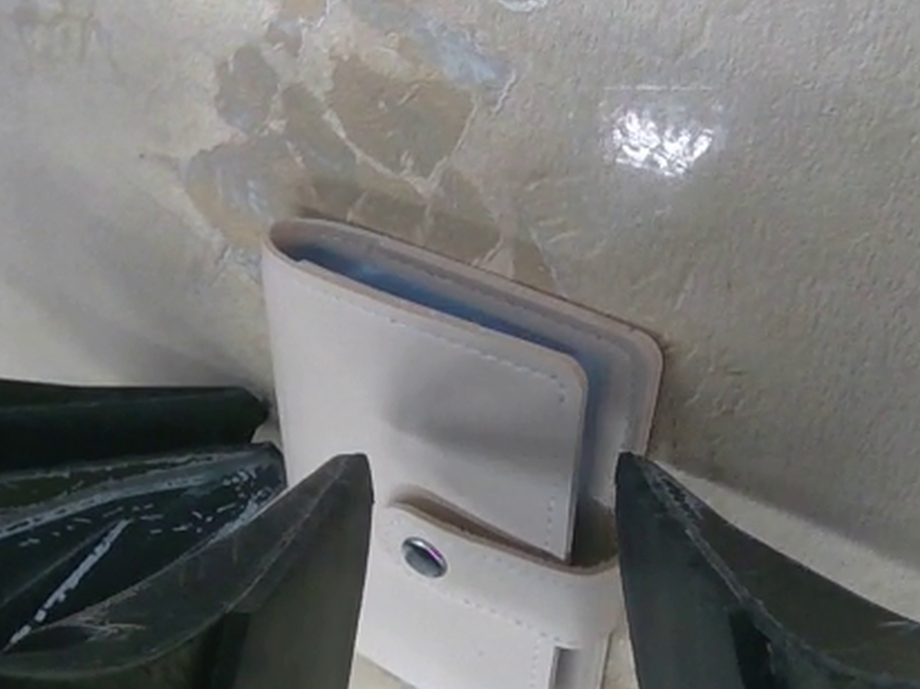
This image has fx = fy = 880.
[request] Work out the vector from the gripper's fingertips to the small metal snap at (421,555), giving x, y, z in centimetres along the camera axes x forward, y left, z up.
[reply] (2.3, 1.3, -1.9)
